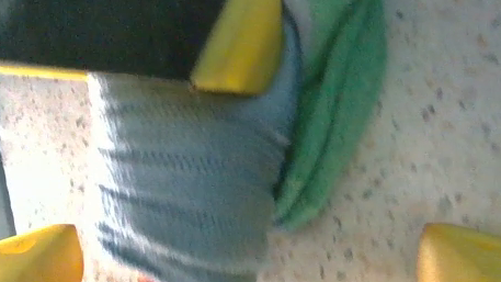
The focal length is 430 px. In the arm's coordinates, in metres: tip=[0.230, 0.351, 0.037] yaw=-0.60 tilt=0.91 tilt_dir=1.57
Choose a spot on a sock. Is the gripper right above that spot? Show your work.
Sock: at (188, 193)
Spot straight below the gripper: (312, 237)
Error right in the image ≈ -0.013 m
Error up in the image ≈ 0.012 m
Image right, in the arm's axes = (cos(yaw), sin(yaw)) = (cos(-0.60), sin(-0.60)) = (0.825, -0.565)
Image up, in the arm's axes = (-sin(yaw), cos(yaw)) = (0.565, 0.825)
Move = error right · image right + error up · image up = -0.013 · (0.825, -0.565) + 0.012 · (0.565, 0.825) = (-0.004, 0.017) m
New position = tip + move = (0.230, 0.351) + (-0.004, 0.017) = (0.226, 0.368) m
Length of the move = √((-0.004)² + 0.017²) = 0.017 m
Lined up (within 0.02 m)? 0.017 < 0.02, so yes
